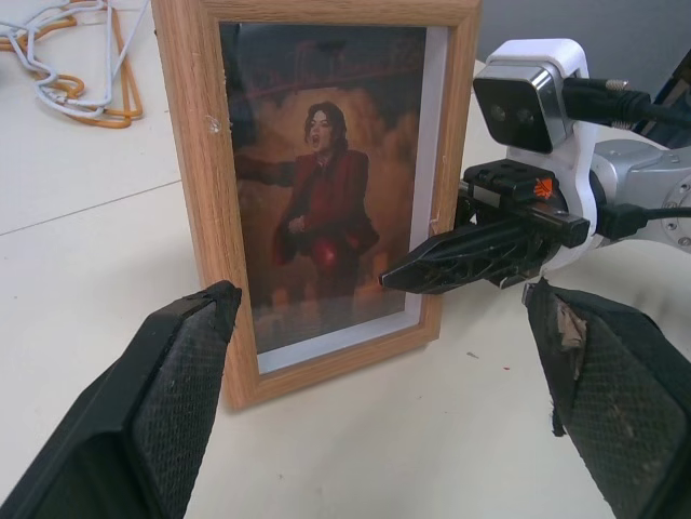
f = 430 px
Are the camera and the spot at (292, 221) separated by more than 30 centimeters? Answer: nope
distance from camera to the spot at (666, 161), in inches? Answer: 9.5 inches
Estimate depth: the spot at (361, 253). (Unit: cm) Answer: 20.7 centimeters
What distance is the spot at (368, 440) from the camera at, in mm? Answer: 211 millimeters
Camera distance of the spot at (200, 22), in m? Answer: 0.132 meters
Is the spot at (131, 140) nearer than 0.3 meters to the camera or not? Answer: nope
